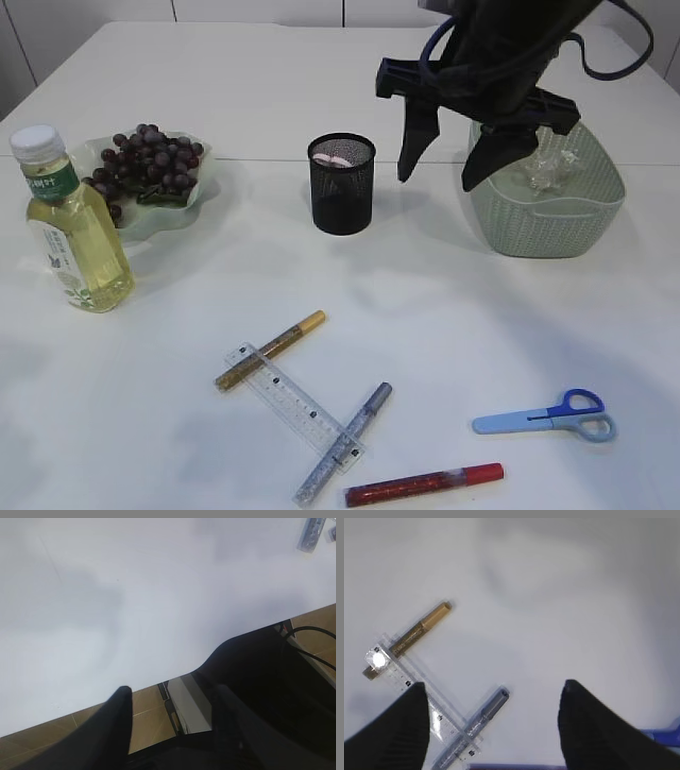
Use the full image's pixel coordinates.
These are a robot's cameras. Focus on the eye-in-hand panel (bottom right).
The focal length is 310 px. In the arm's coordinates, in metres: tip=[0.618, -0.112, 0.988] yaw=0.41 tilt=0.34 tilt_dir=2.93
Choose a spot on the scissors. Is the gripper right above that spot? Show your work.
Scissors: at (670, 737)
Spot straight below the gripper: (542, 606)
Gap right in the image ≈ 0.121 m
Gap up in the image ≈ -0.115 m
Image right, in the arm's axes = (cos(yaw), sin(yaw)) = (cos(0.41), sin(0.41)) = (0.917, 0.399)
Image up, in the arm's axes = (-sin(yaw), cos(yaw)) = (-0.399, 0.917)
Move = gap right × image right + gap up × image up = 0.121 × (0.917, 0.399) + (-0.115) × (-0.399, 0.917) = (0.157, -0.057) m
New position = tip + move = (0.618, -0.112) + (0.157, -0.057) = (0.775, -0.169) m
Length of the move = √(0.157² + (-0.057)²) = 0.167 m
Lined up (within 0.02 m)? 0.167 ≥ 0.02, so no
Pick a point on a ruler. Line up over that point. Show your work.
Ruler: at (435, 713)
Spot straight below the gripper: (542, 606)
Gap right in the image ≈ -0.112 m
Gap up in the image ≈ -0.125 m
Image right, in the arm's axes = (cos(yaw), sin(yaw)) = (cos(0.41), sin(0.41)) = (0.917, 0.399)
Image up, in the arm's axes = (-sin(yaw), cos(yaw)) = (-0.399, 0.917)
Move = gap right × image right + gap up × image up = -0.112 × (0.917, 0.399) + (-0.125) × (-0.399, 0.917) = (-0.053, -0.159) m
New position = tip + move = (0.618, -0.112) + (-0.053, -0.159) = (0.565, -0.271) m
Length of the move = √((-0.053)² + (-0.159)²) = 0.168 m
Lined up already (within 0.02 m)? 0.168 ≥ 0.02, so no
